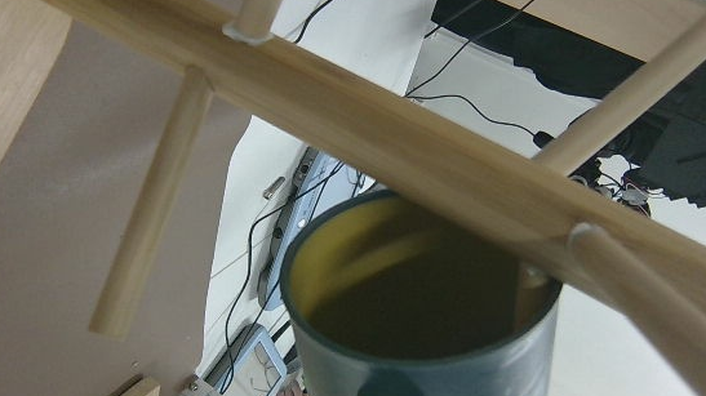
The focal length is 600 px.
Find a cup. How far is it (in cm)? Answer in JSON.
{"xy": [427, 378], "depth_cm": 12.8}
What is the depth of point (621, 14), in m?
0.852
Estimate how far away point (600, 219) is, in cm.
14.5
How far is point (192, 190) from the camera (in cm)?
45.7
